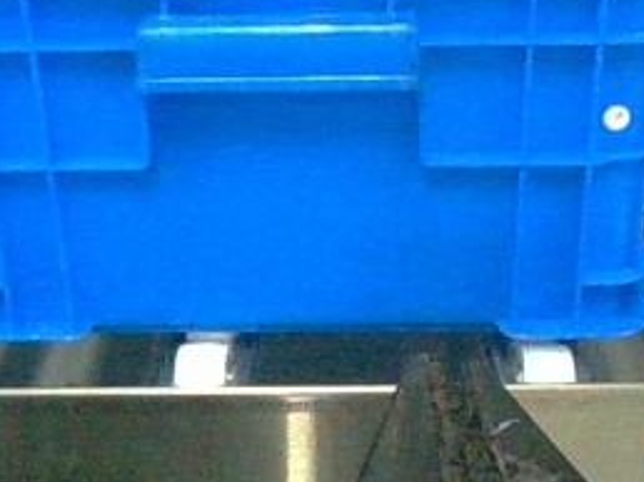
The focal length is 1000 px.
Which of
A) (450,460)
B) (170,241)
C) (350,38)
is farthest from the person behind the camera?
(170,241)

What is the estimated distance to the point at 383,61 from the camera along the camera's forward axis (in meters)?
0.361

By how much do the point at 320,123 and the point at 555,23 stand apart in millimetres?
96

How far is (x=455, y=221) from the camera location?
0.408 metres

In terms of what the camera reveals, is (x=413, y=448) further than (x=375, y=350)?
No

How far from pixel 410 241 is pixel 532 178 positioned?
0.185ft

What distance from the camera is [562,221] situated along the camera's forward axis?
0.403m

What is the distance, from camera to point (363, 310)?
0.432m

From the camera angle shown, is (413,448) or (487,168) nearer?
(413,448)

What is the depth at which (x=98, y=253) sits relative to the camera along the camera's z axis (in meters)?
0.421

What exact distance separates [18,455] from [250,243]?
0.398 ft

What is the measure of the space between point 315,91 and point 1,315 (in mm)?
171

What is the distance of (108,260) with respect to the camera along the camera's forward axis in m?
0.423

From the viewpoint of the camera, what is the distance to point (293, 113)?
1.266 ft

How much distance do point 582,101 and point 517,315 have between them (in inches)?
3.88

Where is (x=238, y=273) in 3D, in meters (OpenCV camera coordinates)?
(-0.035, 0.013, 0.424)

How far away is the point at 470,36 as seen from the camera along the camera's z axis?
0.366 meters

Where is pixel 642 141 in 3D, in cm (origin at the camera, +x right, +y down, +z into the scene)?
(12.5, -3.9, 38.8)

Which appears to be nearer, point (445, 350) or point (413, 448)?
point (413, 448)

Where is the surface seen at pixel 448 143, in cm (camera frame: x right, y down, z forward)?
(4.9, -3.8, 39.0)

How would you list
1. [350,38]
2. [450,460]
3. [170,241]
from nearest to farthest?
[450,460], [350,38], [170,241]

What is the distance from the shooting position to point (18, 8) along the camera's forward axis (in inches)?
14.52

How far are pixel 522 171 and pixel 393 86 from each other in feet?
0.218
